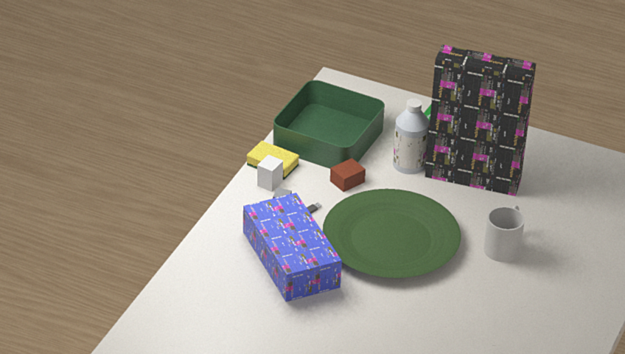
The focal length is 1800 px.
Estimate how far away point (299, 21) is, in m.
5.426
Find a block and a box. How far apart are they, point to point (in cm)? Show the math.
Block: at (270, 173), depth ≈ 357.0 cm
Box: at (292, 247), depth ≈ 336.0 cm
Difference in the image plane ≈ 14.5 cm
Depth difference = 357.0 - 336.0 = 21.0 cm
Straight-line distance = √(difference in the image plane² + depth difference²) = √(14.5² + 21.0²) = 25.5 cm
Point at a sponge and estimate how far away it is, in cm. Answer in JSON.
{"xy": [274, 152], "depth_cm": 365.3}
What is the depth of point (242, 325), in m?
3.288
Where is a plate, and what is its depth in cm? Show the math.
Position in the image: (392, 233)
Edge pixels: (323, 233), (460, 233)
Span in pixels = 460 - 323 = 137 px
Actual span ≈ 26.4 cm
Depth = focal length × actual span / span in pixels = 1800 × 26.4 / 137 = 346.9 cm
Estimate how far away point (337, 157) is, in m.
3.633
